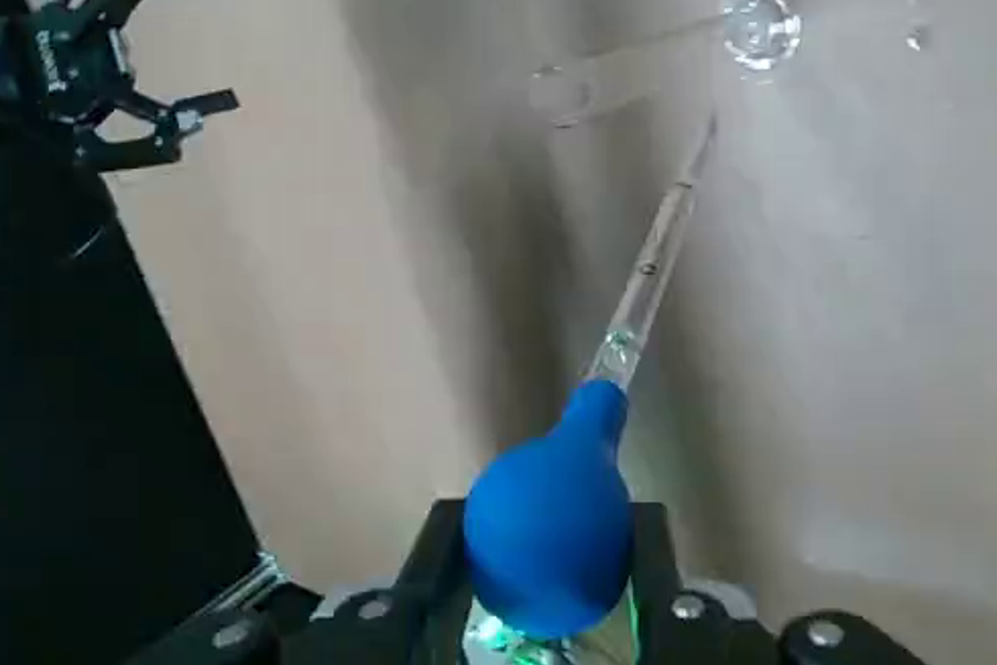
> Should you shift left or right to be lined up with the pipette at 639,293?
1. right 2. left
1
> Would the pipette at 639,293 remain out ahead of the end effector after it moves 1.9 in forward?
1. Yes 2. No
1
